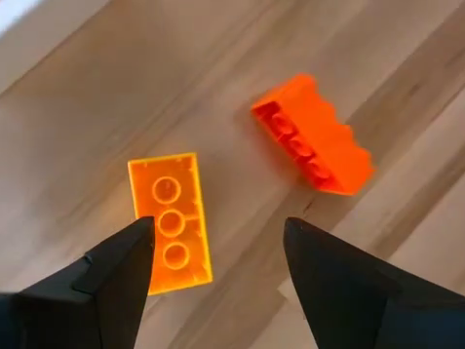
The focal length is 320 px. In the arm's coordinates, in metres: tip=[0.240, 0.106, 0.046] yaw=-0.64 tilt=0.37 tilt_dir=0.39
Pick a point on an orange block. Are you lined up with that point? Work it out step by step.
Orange block: at (165, 180)
Spot straight below the gripper: (202, 216)
Offset right in the image ~ -0.016 m
Offset up in the image ~ 0.017 m
Image right, in the arm's axes = (cos(yaw), sin(yaw)) = (cos(-0.64), sin(-0.64)) = (0.802, -0.597)
Image up, in the arm's axes = (-sin(yaw), cos(yaw)) = (0.597, 0.802)
Move = offset right * image right + offset up * image up = -0.016 * (0.802, -0.597) + 0.017 * (0.597, 0.802) = (-0.003, 0.023) m
Goal = tip + move = (0.240, 0.106) + (-0.003, 0.023) = (0.237, 0.129) m
Distance to move = sqrt((-0.003)**2 + 0.023**2) = 0.023 m
Lined up (within 0.02 m)? 0.023 >= 0.02, so no
